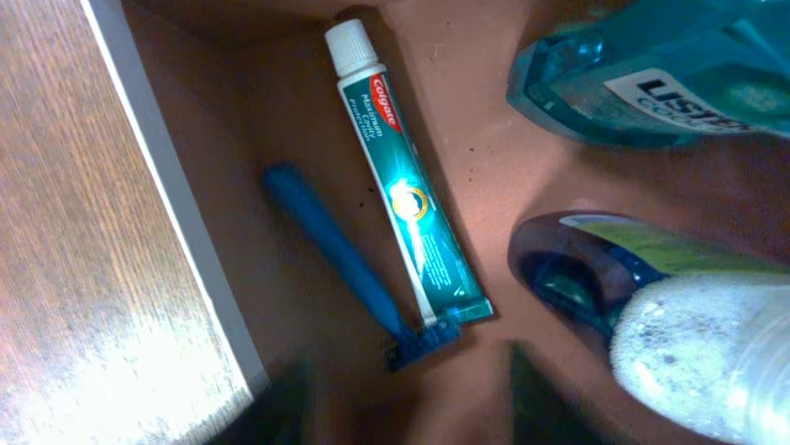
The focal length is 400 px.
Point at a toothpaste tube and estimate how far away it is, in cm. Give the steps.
Position in the image: (451, 297)
Edge pixels: (331, 29), (460, 320)
Size in the image = sqrt((460 - 331)^2 + (320 - 29)^2) = 318 px
Actual size ≈ 14.2 cm
Depth = focal length * actual size / size in the image = 400 * 14.2 / 318 = 17.9 cm
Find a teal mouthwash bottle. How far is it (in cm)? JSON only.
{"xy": [668, 74], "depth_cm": 9.4}
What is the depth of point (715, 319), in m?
0.100
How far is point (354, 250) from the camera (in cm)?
19.5
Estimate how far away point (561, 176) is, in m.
0.196
